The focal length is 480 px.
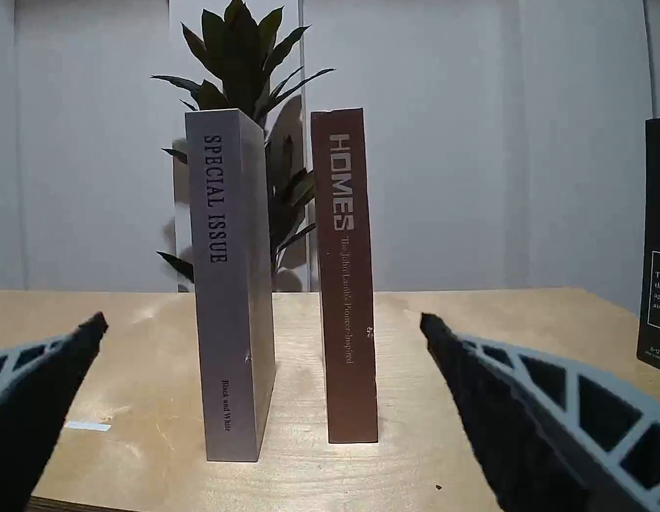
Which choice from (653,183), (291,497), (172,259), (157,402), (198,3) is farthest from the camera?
(198,3)

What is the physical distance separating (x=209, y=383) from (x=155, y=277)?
5.593ft

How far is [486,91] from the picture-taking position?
1853 millimetres

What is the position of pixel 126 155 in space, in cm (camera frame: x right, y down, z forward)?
(-84.0, -40.8, 187.4)

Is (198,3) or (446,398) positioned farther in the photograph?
(198,3)

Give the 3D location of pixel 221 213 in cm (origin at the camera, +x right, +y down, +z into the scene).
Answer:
(-7.8, -2.9, 34.2)

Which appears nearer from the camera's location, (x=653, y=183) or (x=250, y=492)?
(x=250, y=492)

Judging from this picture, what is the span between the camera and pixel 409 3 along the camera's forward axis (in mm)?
1805

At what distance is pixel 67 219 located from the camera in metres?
1.92

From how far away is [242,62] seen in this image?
137.1 centimetres

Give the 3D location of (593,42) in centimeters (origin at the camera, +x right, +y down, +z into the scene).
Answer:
(97.0, -75.4, 164.6)

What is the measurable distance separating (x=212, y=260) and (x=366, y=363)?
0.15m

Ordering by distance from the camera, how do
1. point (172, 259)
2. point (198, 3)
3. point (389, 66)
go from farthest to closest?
point (389, 66)
point (198, 3)
point (172, 259)

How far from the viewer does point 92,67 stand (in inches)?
71.76

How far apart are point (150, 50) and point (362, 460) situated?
6.251 feet

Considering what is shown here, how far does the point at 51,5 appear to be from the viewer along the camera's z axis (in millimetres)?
1782

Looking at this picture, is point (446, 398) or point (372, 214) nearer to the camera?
point (446, 398)

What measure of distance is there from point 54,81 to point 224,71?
995 mm

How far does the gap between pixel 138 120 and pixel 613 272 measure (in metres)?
1.94

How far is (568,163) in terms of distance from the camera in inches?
67.57

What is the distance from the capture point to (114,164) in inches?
74.08

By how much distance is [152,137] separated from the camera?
186.3 centimetres

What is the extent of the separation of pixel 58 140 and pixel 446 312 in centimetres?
183.0
